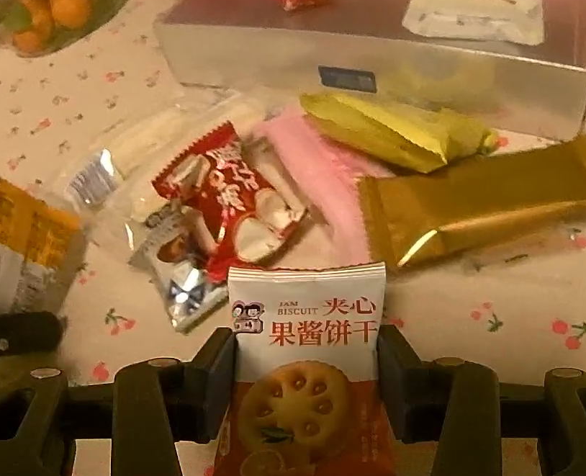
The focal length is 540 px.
Compute the depth of the red-and-white jam biscuit packet at column 307, row 404 in camera coordinates. I need it in centimeters. Number only. Answer: 12.4
Compute the depth of the white packet at column 472, row 10 in camera coordinates. I need it in centimeters. Number only. Answer: 30.1
Compute the depth of the silver wall at column 379, row 66 in camera coordinates. I need it in centimeters. Number only. Answer: 26.6
Compute the depth of the spot at pixel column 352, row 130 in camera coordinates. I need it in centimeters. Number only. Answer: 21.2
Compute the depth of the spot at pixel column 386, row 143 in camera coordinates. I need it in centimeters. Number only. Answer: 20.5
